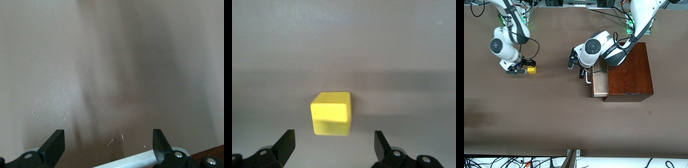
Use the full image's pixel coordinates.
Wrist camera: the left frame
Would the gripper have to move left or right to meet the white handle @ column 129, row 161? Right.
